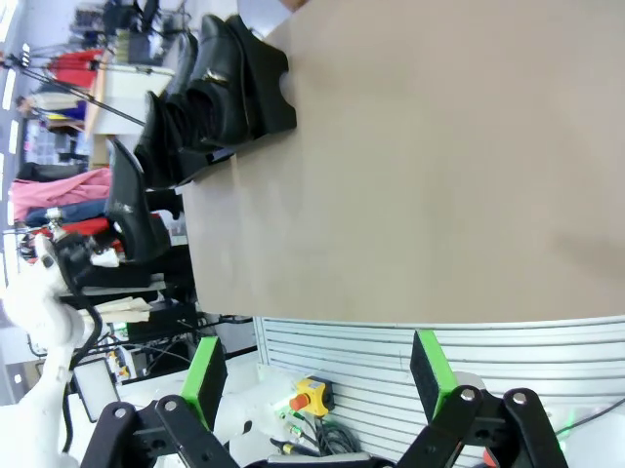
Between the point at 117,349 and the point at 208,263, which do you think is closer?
the point at 208,263

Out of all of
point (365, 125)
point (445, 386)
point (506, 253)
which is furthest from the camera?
point (365, 125)

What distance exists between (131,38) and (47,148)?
282.0 cm

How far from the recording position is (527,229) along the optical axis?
1.188ft

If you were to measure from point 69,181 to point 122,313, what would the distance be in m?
0.849

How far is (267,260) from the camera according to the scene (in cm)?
73.8

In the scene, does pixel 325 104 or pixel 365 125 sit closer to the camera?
pixel 365 125

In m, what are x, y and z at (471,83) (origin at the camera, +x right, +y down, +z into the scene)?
(0.201, -0.201, 0.387)

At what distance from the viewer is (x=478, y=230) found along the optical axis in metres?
0.410

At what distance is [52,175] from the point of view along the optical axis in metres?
1.720

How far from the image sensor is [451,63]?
402 mm

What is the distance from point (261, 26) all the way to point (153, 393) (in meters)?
2.214

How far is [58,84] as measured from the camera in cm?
307.3

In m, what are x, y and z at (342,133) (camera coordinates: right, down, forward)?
(0.049, -0.177, 0.556)

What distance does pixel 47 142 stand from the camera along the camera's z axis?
4.528 metres

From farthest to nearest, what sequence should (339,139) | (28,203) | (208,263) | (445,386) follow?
(28,203), (208,263), (339,139), (445,386)

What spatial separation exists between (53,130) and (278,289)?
19.402 ft

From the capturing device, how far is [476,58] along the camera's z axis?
0.375m

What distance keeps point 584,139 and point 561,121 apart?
0.114ft

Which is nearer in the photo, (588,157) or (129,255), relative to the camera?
(588,157)

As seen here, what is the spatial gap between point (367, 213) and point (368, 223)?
0.054ft

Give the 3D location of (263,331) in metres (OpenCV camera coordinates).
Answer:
(-0.146, 0.267, 1.037)

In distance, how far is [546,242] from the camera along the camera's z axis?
0.346 meters
